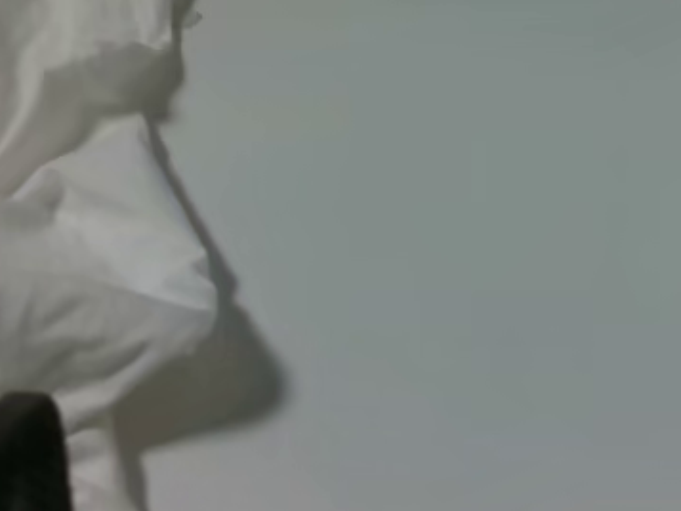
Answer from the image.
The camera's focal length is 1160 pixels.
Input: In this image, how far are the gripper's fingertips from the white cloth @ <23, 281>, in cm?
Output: 31.6 cm
